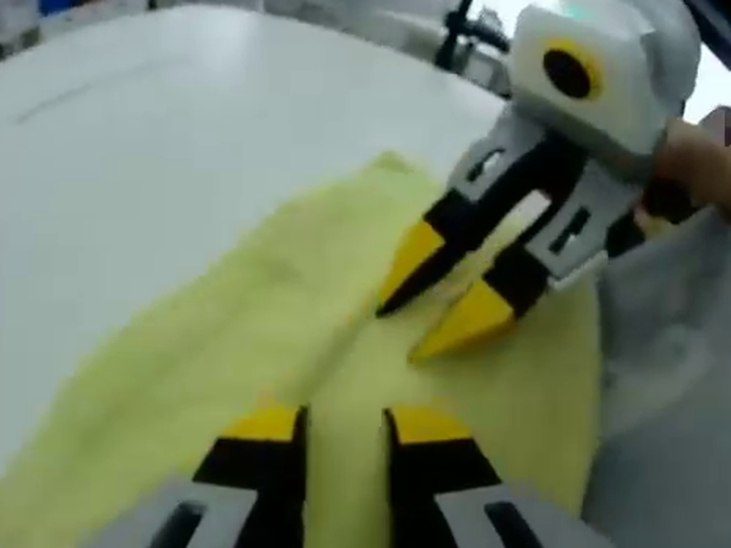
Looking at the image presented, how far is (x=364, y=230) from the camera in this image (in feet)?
0.657

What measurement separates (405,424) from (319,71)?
44.8 cm

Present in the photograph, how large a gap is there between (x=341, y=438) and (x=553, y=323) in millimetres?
151

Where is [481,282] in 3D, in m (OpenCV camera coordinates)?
(0.049, 0.004, 0.136)

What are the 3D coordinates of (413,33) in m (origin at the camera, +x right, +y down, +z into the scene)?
(0.350, -1.585, 1.796)

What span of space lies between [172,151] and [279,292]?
5.85 inches

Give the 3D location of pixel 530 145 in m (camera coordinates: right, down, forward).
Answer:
(0.082, -0.062, 0.142)

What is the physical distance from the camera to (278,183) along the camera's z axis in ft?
0.695

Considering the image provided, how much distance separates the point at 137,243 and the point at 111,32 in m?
0.744

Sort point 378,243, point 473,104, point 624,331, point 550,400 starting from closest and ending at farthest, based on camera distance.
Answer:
point 550,400, point 378,243, point 624,331, point 473,104

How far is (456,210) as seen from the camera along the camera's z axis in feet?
0.504

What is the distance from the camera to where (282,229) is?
0.183m

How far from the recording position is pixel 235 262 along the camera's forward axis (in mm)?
160

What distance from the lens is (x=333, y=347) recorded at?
142 millimetres

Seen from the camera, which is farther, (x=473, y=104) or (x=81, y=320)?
(x=473, y=104)

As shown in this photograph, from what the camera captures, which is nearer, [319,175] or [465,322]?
[465,322]

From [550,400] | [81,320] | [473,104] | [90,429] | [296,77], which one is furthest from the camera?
[473,104]

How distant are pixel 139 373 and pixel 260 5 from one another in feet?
8.719

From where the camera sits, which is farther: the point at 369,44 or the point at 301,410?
the point at 369,44

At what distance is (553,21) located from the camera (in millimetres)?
85

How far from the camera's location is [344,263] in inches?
7.01

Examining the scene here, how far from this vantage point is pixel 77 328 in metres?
0.109

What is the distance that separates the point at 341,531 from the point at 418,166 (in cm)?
26.3
